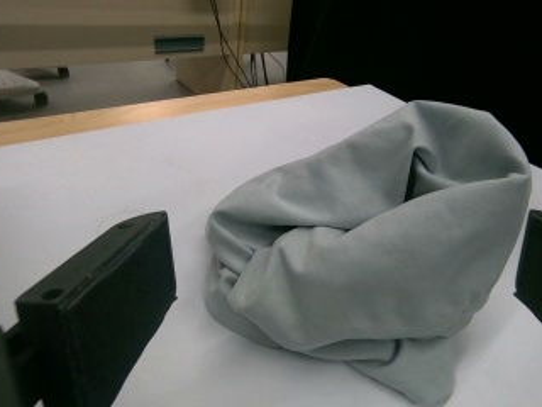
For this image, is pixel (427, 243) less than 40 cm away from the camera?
Yes.

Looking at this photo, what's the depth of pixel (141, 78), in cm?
206.7 cm.

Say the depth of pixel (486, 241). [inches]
7.5 in.

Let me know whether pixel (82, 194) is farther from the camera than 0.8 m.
No.

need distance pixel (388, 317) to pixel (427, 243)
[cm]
4.9 cm.

